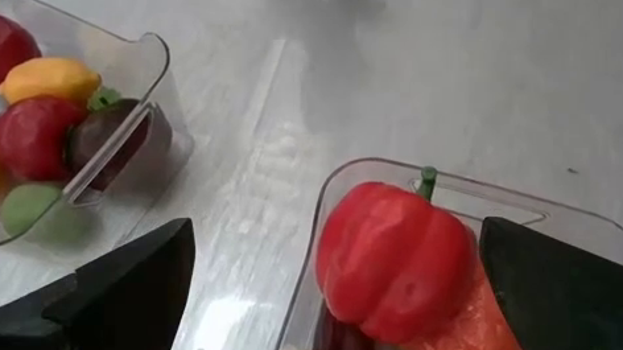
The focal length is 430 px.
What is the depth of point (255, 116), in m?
0.393
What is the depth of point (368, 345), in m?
0.278
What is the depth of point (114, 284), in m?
0.070
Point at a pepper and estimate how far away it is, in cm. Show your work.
Position in the image: (395, 245)
Opposite edges: (364, 184), (425, 333)
Span in pixels = √((425 − 364)² + (333 − 184)²) = 161 px
Actual span ≈ 8.1 cm
Distance = focal length × actual span ÷ span in pixels = 430 × 8.1 ÷ 161 = 21.6 cm
